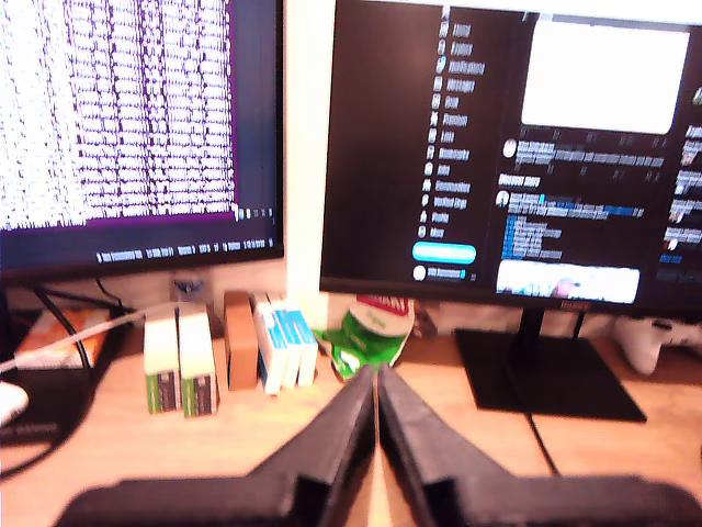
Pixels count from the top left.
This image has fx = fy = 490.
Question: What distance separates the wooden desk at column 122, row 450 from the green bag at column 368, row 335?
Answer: about 30.2 cm

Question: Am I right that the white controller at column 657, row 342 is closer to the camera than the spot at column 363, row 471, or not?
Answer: no

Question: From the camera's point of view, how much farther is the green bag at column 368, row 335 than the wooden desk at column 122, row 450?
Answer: about 19.4 cm

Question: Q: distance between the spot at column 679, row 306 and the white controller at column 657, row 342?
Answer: about 12.4 cm

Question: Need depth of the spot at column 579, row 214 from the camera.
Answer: about 51.1 cm

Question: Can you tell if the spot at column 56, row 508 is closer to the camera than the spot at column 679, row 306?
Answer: yes

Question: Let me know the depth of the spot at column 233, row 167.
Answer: about 52.6 cm

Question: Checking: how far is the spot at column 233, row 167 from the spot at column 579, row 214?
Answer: about 36.4 cm

